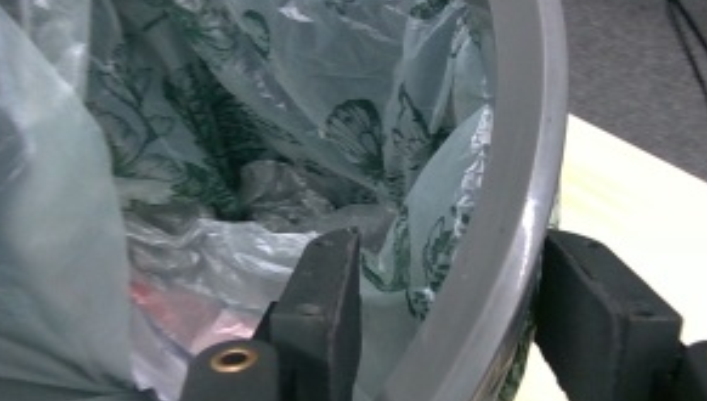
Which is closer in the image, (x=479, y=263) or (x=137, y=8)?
(x=479, y=263)

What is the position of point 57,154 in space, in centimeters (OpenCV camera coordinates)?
(-11.0, -1.7, 21.0)

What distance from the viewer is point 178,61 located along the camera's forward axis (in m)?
0.24

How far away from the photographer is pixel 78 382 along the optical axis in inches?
9.36

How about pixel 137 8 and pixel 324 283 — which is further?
pixel 137 8

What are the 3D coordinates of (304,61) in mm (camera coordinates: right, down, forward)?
(-17, -50, 197)

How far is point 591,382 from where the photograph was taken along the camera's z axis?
0.231ft

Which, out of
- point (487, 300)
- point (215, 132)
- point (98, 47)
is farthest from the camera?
point (215, 132)

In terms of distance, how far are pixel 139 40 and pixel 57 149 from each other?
0.187ft

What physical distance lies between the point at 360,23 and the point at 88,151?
12.2 cm

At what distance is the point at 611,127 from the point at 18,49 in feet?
3.87

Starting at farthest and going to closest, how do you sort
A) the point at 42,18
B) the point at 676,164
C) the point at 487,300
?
the point at 676,164 → the point at 42,18 → the point at 487,300

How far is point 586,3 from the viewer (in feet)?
4.40

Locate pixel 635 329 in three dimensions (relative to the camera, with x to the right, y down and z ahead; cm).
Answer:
(3.6, 1.7, 6.4)

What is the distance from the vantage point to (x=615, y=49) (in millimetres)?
1250

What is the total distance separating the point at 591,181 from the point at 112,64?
0.32 metres

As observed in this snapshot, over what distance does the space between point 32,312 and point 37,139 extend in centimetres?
6.9

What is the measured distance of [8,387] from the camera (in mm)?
220

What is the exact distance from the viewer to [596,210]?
1.225 feet

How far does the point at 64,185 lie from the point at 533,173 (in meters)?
0.20

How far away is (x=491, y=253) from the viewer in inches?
2.81

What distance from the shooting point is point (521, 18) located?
0.289 feet
